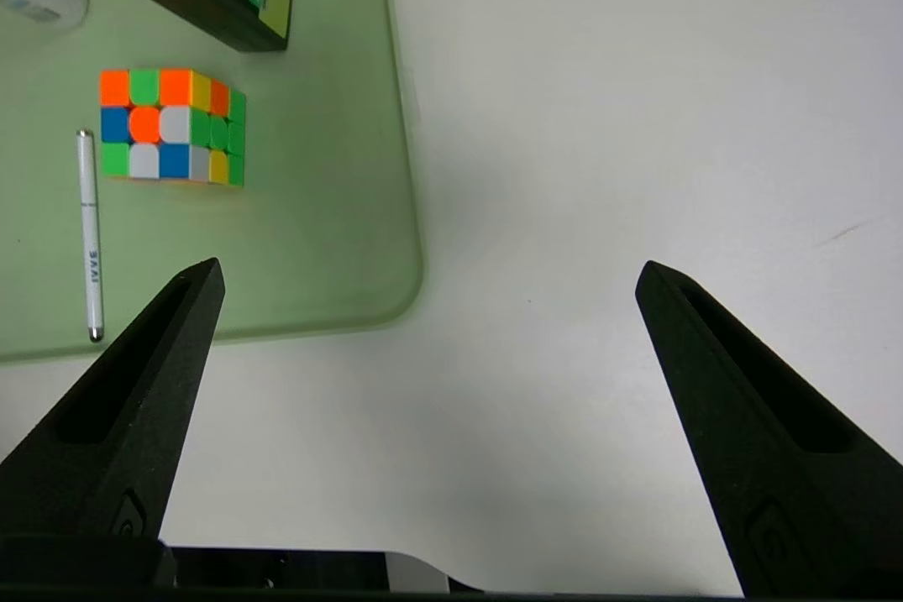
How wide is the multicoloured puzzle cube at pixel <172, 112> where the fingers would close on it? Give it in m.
My estimate is 0.077 metres.
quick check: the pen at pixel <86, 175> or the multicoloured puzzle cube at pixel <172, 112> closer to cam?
The nearer one is the multicoloured puzzle cube.
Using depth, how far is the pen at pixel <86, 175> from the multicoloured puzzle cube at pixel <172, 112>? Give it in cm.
Around 12.0 centimetres, point to point.
